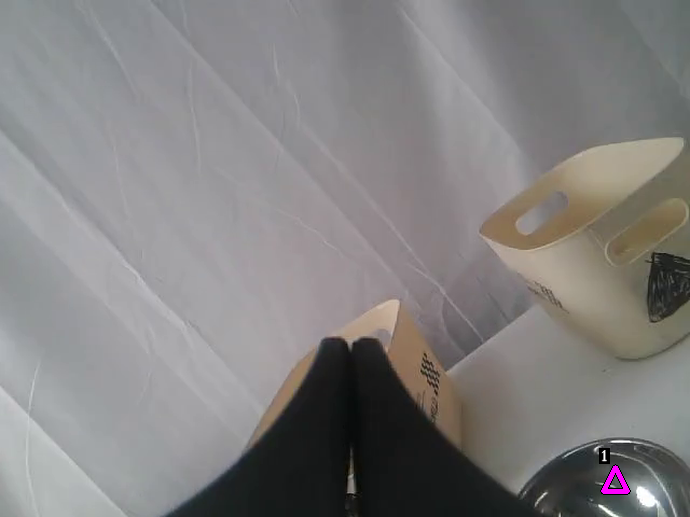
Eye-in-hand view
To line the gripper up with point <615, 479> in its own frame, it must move 18.7 cm down.
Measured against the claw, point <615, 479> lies right.
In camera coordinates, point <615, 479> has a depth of 33.2 cm.
